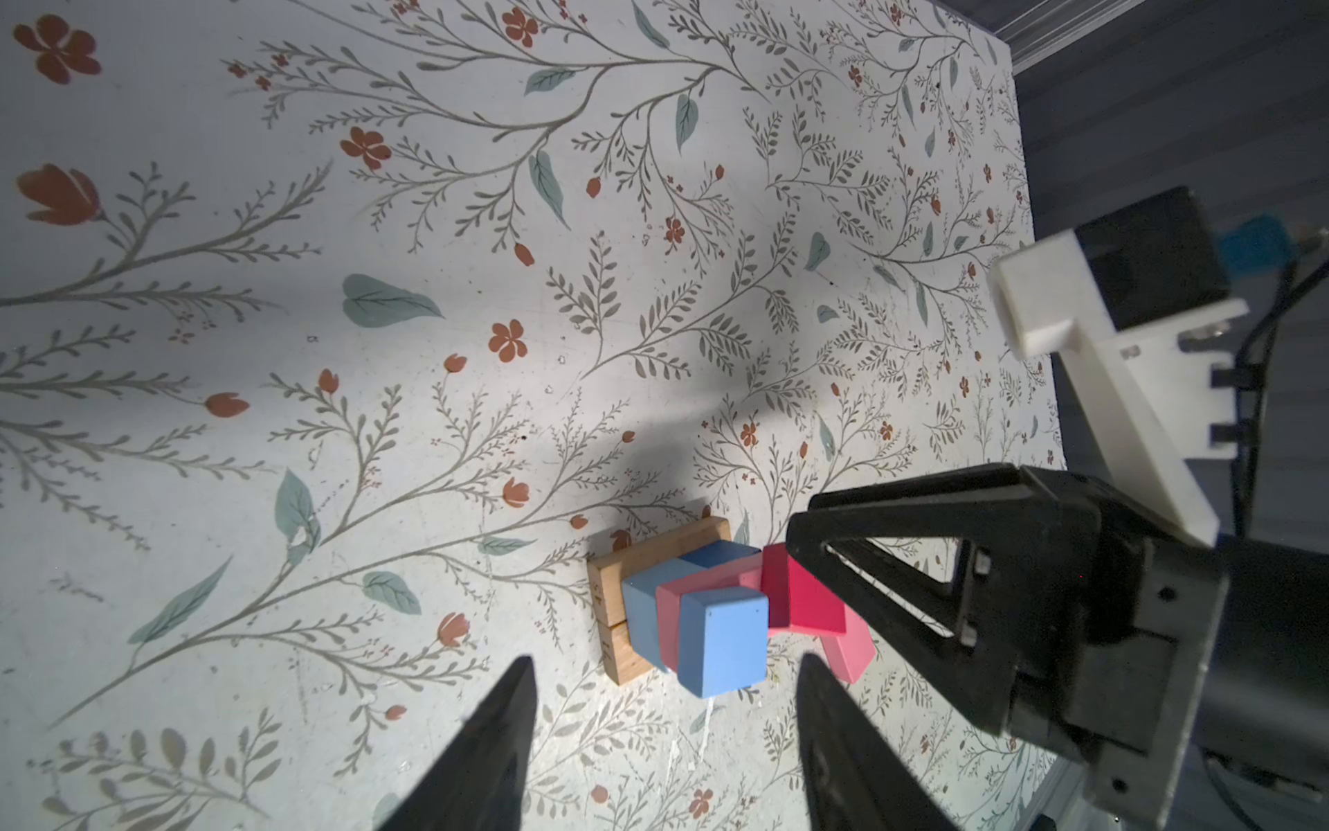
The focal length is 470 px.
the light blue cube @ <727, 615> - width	3 cm.
